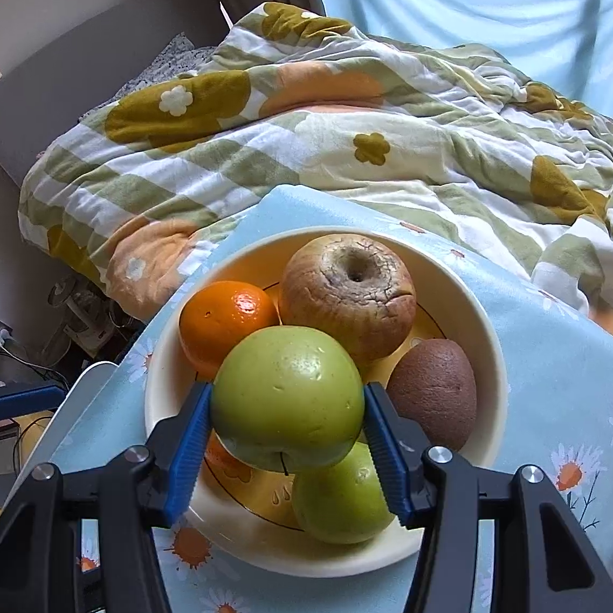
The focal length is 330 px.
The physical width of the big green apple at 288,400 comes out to 5.0 centimeters.
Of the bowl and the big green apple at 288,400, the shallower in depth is the big green apple.
